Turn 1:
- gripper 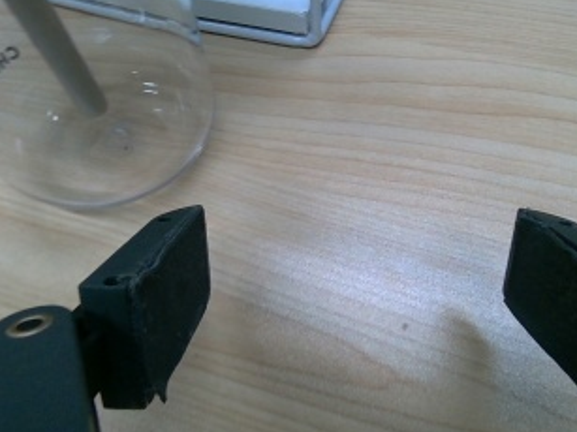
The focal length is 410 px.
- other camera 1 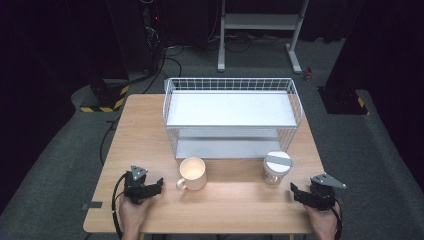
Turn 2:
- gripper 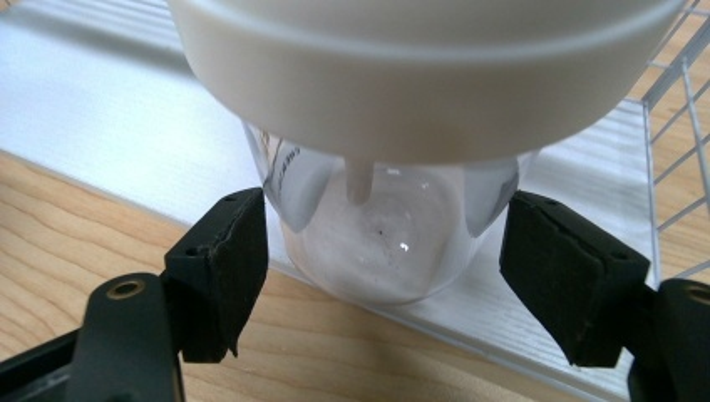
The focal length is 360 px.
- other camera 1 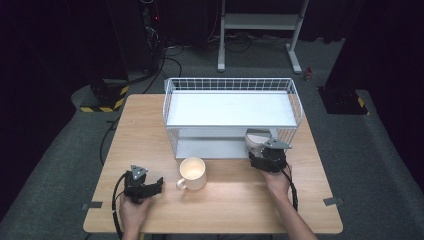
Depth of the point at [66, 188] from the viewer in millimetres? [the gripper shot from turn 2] 175
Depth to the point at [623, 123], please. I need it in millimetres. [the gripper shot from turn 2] 179
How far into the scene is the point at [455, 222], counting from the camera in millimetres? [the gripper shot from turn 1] 126
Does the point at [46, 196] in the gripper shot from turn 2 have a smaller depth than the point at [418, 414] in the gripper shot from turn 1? no
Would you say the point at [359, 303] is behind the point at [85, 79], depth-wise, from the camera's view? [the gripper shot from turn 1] no
